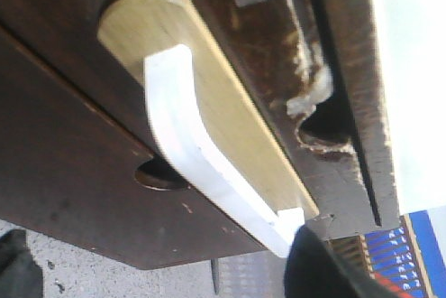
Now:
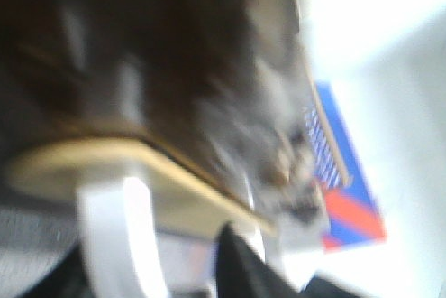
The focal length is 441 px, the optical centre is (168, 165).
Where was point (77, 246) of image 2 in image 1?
on the gripper
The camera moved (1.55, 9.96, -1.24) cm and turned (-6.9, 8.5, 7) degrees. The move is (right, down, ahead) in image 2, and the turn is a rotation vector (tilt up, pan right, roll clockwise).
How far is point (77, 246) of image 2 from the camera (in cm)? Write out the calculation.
Match in image 1: it moves with the camera, so can't triangulate
Estimated depth ~ 11.3 cm
